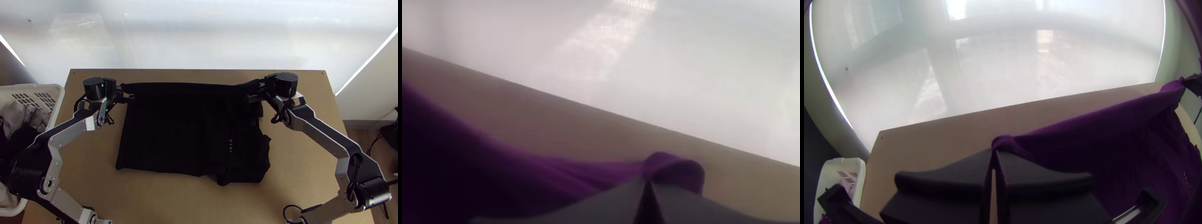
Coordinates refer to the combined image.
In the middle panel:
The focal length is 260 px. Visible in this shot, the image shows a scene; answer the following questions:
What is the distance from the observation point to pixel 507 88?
1.278ft

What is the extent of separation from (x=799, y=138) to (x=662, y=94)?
274mm

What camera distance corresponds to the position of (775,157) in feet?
1.37

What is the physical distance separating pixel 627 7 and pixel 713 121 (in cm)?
25.0

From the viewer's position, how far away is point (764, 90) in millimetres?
362

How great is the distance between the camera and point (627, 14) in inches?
15.44

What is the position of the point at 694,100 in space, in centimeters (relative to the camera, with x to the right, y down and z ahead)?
(16.1, -2.0, 42.8)

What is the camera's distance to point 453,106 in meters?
0.36

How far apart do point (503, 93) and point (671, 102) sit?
0.28 m

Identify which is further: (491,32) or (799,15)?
(491,32)

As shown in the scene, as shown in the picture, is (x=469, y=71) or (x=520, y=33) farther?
(x=520, y=33)

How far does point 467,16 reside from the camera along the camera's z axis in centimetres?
54.0

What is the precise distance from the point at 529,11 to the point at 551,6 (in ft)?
0.18

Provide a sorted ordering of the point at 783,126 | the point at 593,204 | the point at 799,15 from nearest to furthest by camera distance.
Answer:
the point at 593,204
the point at 799,15
the point at 783,126

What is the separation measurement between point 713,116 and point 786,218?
0.780 ft

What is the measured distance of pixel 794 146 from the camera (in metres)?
0.39

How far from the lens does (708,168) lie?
0.926ft

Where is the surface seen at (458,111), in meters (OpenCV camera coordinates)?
(-0.215, -0.002, 0.348)

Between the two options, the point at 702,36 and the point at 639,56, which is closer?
the point at 702,36

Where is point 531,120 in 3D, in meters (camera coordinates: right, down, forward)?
(-0.093, 0.011, 0.339)

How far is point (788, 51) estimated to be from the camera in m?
0.31

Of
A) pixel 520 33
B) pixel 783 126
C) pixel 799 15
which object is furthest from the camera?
pixel 520 33

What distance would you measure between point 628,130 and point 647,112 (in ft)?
0.54
